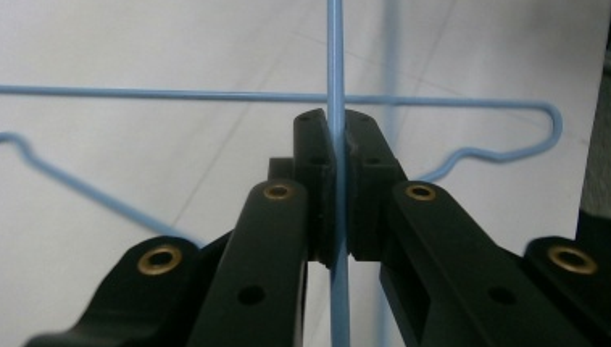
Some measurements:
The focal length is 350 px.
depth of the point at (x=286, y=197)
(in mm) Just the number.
77

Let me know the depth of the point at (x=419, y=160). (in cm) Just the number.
20.7

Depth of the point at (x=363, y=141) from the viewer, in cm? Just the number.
9.6

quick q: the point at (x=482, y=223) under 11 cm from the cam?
nope

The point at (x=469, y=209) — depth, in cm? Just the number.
19.6

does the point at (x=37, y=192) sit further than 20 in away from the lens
nope

